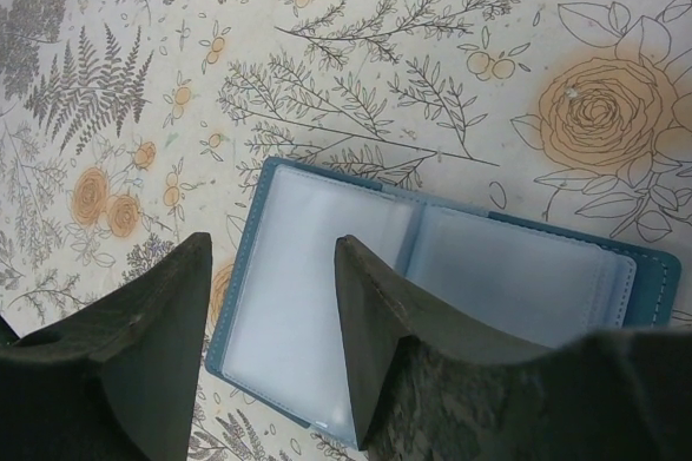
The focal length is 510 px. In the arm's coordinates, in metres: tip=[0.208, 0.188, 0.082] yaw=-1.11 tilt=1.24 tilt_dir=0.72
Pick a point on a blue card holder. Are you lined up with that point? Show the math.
Blue card holder: at (424, 231)
Spot straight below the gripper: (385, 269)
Offset right in the image ≈ 0.022 m
Offset up in the image ≈ 0.011 m
Image right, in the arm's axes = (cos(yaw), sin(yaw)) = (cos(-1.11), sin(-1.11)) = (0.445, -0.896)
Image up, in the arm's axes = (-sin(yaw), cos(yaw)) = (0.896, 0.445)
Move = offset right × image right + offset up × image up = 0.022 × (0.445, -0.896) + 0.011 × (0.896, 0.445) = (0.020, -0.015) m
Goal = tip + move = (0.208, 0.188) + (0.020, -0.015) = (0.228, 0.173) m
Distance to move = √(0.020² + (-0.015)²) = 0.025 m
Lined up (within 0.02 m)? 0.025 ≥ 0.02, so no
